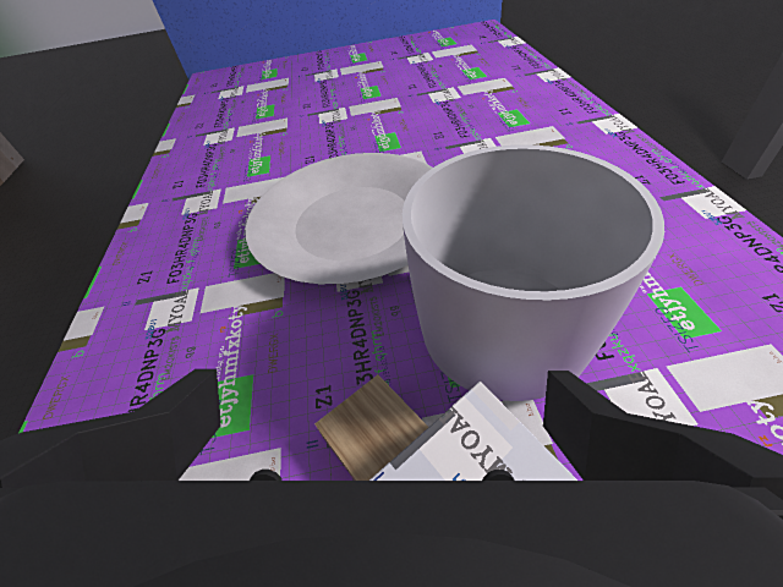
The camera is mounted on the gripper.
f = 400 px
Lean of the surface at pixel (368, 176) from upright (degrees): 68
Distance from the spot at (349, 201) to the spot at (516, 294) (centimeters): 27.6
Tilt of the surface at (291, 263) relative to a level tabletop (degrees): 21
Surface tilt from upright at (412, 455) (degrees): 78
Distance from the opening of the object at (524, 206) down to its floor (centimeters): 10.4
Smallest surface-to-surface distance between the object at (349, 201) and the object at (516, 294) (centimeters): 2.1
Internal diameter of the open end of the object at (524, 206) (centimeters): 12.2
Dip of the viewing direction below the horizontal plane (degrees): 48
